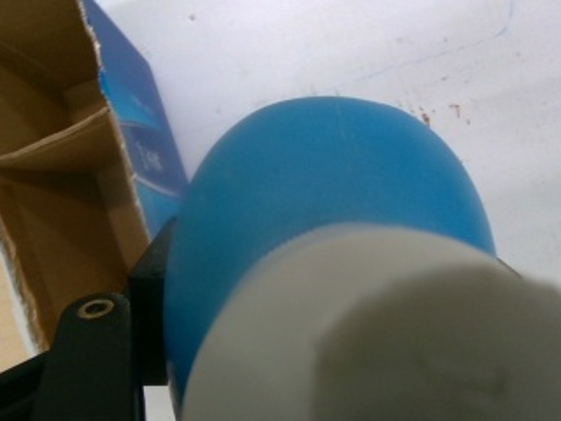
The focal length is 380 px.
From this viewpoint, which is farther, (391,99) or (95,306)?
(391,99)

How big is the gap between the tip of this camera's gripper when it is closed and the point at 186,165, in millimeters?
312

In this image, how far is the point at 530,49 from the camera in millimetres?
400

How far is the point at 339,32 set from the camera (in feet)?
1.305

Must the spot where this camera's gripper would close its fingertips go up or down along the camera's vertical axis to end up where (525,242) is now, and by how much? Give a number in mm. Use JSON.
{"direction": "down", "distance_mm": 27}

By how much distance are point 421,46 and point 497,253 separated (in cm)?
23.2

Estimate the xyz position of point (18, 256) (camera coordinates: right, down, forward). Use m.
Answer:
(-0.177, 0.031, 0.249)

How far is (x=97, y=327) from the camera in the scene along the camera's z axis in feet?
0.241

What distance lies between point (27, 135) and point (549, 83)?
0.503m

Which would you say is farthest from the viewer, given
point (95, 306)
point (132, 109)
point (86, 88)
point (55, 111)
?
point (86, 88)

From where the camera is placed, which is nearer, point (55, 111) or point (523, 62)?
point (55, 111)

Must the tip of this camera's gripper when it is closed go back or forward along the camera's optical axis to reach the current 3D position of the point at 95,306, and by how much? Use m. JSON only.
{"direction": "back", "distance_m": 0.033}

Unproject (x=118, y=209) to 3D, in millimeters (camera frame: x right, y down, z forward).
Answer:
(-173, -1, 399)

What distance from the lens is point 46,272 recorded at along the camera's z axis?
272 millimetres

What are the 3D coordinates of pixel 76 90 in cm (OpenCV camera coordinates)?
(-21.5, -12.6, 39.2)

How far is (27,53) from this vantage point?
0.311 meters

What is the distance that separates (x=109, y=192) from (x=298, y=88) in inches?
8.97

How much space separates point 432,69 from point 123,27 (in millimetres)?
328

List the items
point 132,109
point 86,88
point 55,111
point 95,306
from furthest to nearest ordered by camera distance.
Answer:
point 86,88 → point 55,111 → point 132,109 → point 95,306

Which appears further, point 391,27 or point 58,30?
point 391,27

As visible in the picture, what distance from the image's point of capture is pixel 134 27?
39.7 centimetres

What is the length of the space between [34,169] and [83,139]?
0.063 metres

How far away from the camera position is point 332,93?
400 millimetres

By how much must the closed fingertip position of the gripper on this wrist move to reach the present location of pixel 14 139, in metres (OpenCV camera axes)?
(-0.214, -0.063, 0.175)

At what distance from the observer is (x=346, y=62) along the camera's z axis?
0.399 meters

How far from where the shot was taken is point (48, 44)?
12.23 inches

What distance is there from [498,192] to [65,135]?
40.5 centimetres
